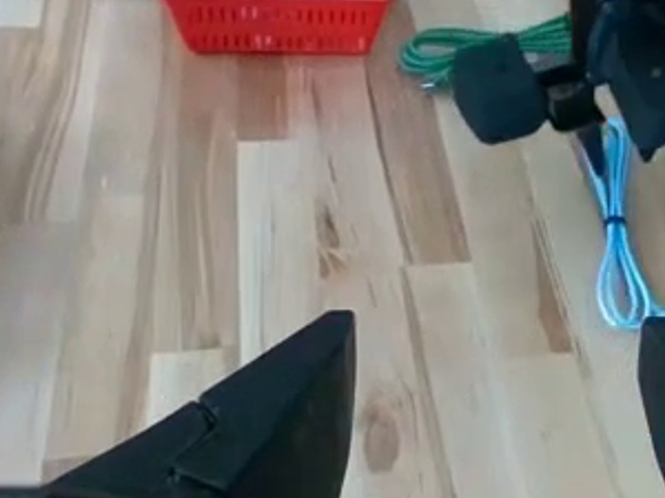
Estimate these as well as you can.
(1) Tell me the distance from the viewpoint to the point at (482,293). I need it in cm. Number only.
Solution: 40.5
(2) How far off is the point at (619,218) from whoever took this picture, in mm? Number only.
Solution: 429
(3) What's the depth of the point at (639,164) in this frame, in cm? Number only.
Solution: 47.0
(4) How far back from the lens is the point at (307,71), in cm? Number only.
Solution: 51.1
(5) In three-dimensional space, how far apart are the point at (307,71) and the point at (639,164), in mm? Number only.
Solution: 241
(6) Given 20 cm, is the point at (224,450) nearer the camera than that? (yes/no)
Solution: Yes.
